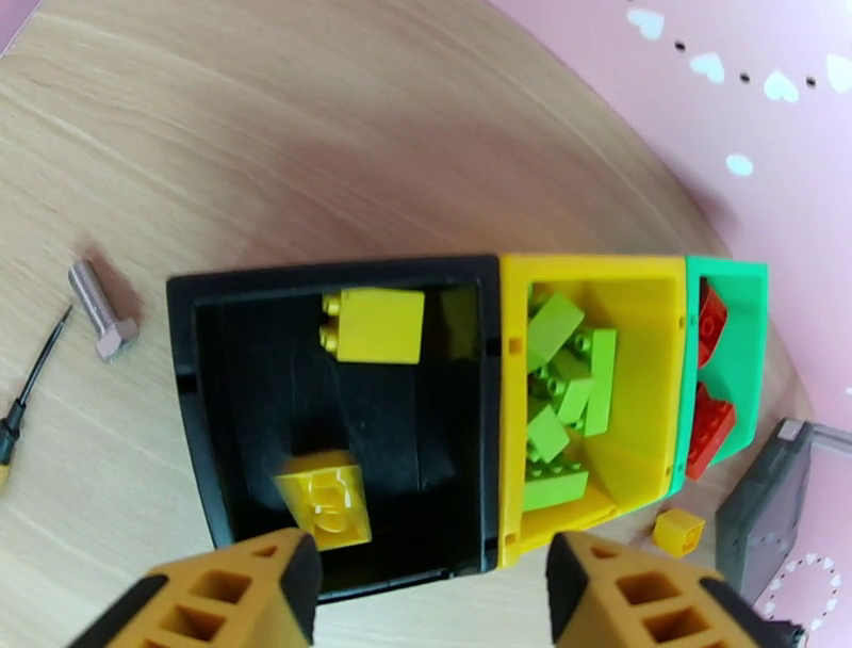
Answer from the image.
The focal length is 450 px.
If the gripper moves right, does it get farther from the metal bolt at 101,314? Yes.
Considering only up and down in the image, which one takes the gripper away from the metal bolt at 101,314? Down.
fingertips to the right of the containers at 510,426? No.
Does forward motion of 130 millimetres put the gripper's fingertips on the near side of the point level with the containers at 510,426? No.
